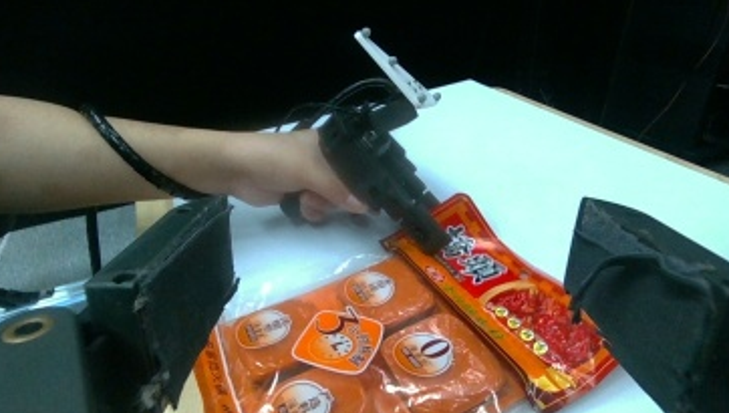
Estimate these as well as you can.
dist the packet at [383, 353] to pixel [280, 351] - 7.0 cm.
dist pixel [288, 218] to pixel [69, 39] - 97.1 cm.
dist pixel [238, 101] to pixel [677, 37] - 130.8 cm.
dist pixel [51, 83] to pixel [260, 170] - 101.5 cm.
depth to the packet at [383, 353] - 29.1 cm.
z offset pixel [69, 39] from pixel [260, 170] - 65.6 cm.
pixel [280, 351] distance to camera - 30.0 cm.
nearer item, pixel [677, 37] vs pixel [51, 83] - Pixel [51, 83].
